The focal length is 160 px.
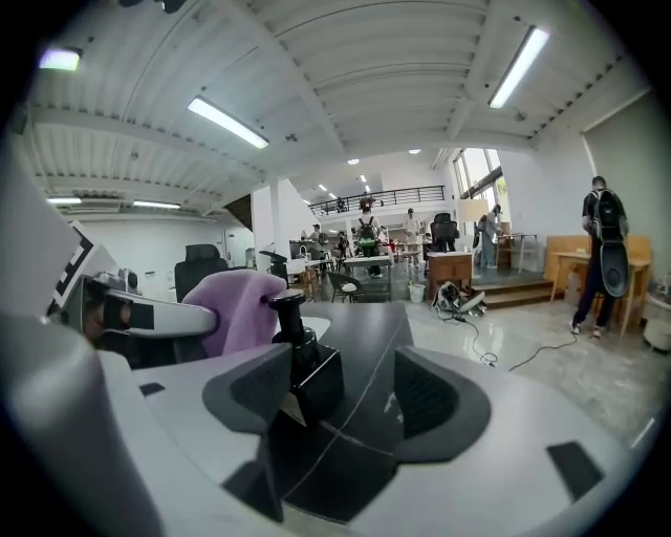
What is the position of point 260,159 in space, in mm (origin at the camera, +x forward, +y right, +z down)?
(2583, -1569, -2185)

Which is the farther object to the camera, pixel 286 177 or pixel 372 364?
pixel 286 177

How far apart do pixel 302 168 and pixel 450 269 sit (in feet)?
10.329

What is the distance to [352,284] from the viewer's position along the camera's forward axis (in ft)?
6.879

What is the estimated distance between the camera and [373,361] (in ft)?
0.737

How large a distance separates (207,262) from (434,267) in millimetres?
2713

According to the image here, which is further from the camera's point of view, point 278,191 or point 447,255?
point 278,191

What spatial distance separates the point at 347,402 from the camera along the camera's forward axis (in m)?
0.153

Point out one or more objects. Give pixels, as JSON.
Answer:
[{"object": "soap dispenser", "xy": [311, 379]}]

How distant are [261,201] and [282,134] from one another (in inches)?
80.89

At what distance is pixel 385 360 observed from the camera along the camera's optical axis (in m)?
0.222

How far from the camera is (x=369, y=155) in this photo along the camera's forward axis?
2500 mm

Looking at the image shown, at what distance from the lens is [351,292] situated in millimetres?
2096

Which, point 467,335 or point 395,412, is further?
point 467,335

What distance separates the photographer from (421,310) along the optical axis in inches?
79.95

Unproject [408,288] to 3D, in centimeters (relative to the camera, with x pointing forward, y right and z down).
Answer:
(249.3, 114.2, 31.8)

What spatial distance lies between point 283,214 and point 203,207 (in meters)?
3.056

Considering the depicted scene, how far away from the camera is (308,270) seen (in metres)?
2.677
